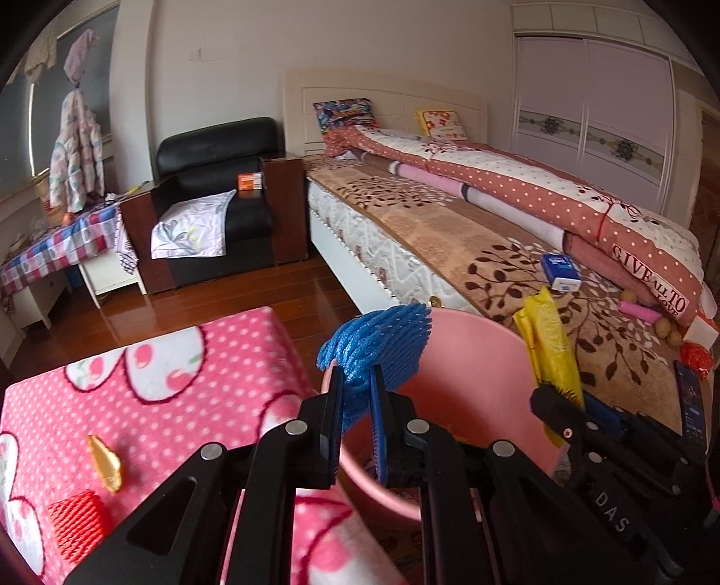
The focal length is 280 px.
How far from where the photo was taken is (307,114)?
145.4 cm

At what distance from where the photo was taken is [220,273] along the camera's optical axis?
1.254m

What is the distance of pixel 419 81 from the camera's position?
1.550 metres

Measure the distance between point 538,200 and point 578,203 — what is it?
0.097m

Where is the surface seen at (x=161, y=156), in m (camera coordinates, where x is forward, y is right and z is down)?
(1.199, -1.205, -0.912)

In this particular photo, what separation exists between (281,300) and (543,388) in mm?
1147

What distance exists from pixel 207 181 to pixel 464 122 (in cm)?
202.2

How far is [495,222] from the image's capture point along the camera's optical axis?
1.883 feet

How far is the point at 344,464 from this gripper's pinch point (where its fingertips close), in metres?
0.076

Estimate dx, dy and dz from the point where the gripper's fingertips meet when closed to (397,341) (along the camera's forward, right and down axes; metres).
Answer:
(0.002, 0.019, -0.017)

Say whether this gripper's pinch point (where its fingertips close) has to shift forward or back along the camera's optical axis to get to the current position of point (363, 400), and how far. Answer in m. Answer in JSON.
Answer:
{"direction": "back", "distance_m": 0.024}

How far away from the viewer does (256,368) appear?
259 mm

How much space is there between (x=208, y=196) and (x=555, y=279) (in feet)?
5.008

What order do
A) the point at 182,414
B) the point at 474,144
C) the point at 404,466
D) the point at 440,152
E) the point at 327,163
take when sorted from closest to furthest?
the point at 404,466
the point at 182,414
the point at 440,152
the point at 327,163
the point at 474,144

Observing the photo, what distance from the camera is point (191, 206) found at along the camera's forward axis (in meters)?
1.138

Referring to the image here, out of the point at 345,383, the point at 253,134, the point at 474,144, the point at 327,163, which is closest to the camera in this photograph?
the point at 345,383

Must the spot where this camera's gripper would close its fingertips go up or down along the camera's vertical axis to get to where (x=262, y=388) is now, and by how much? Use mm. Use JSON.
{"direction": "down", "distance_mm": 43}

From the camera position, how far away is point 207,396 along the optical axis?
23.3 centimetres

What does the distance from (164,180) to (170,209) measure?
213 mm

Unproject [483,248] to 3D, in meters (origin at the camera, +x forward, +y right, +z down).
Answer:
(0.475, 0.235, -0.107)

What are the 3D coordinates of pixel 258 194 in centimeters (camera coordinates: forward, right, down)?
(128.8, -51.7, -57.3)

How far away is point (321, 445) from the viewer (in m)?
0.070

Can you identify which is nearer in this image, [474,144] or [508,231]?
[508,231]

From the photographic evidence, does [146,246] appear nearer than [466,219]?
No

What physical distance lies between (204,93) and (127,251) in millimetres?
1150

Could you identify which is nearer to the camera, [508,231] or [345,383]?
[345,383]

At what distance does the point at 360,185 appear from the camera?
0.865 metres
